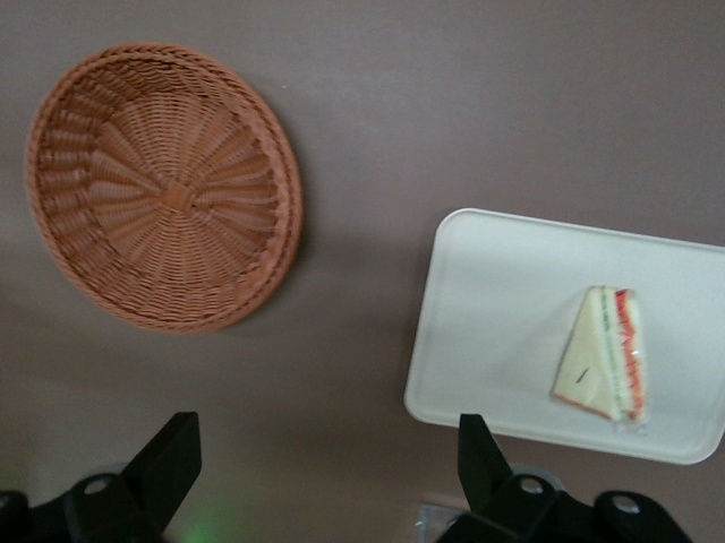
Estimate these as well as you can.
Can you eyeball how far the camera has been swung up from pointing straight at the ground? 15°
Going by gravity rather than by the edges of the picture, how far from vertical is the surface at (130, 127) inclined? 87°
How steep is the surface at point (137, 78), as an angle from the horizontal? 61°
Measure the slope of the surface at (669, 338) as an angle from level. 0°
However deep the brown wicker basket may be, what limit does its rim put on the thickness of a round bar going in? 27.4 cm
